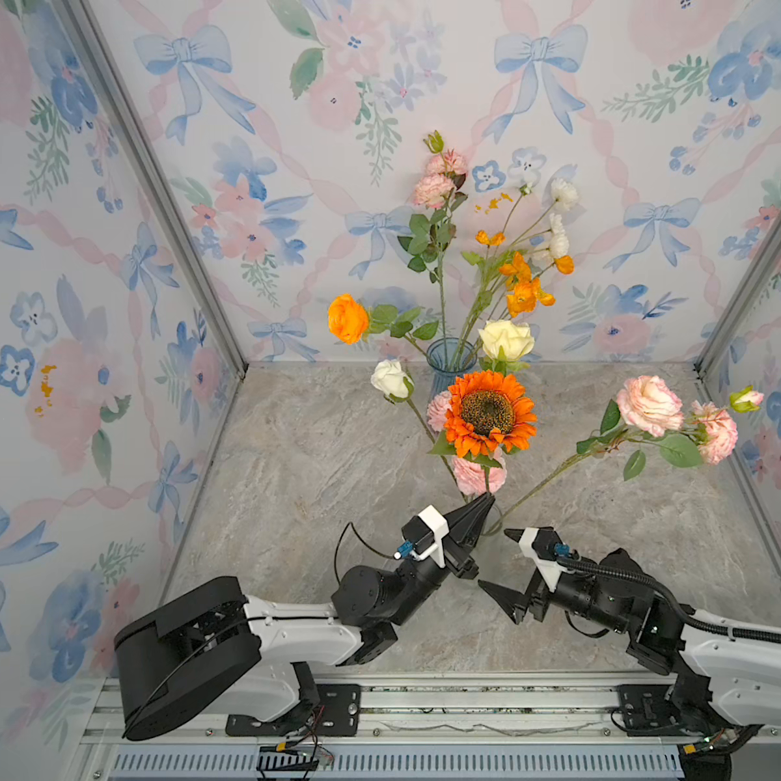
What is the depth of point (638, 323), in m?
1.175
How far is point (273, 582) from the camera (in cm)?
88.8
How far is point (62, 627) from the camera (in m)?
0.697
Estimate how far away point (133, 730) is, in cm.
42.5
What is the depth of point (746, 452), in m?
1.117
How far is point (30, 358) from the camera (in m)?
0.622
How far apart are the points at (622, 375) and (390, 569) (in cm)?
83.5
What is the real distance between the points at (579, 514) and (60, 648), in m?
0.874
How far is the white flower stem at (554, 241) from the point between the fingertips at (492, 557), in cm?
55.5
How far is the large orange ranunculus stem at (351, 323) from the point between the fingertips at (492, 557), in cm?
41.4
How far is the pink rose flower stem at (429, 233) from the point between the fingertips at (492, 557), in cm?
57.7
